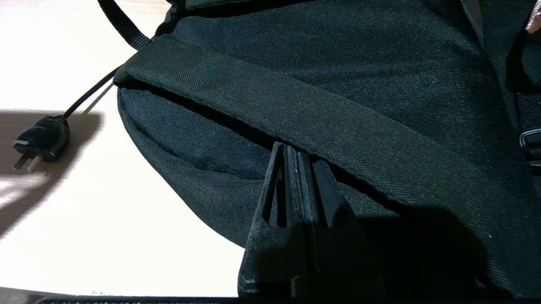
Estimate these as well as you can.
[INFO] depth reading for point (139, 90): 15 centimetres.
[INFO] Euclidean distance the black two-pin plug near (38, 141) to point (478, 98): 31 centimetres.
[INFO] depth to the black two-pin plug near (38, 141): 22 centimetres.
[INFO] depth of point (374, 88): 15 centimetres.
[INFO] distance camera to point (381, 28): 16 centimetres.
[INFO] point (75, 154) z-depth: 25 centimetres.
[INFO] point (176, 270) to point (478, 98) depth separation: 6 centimetres.
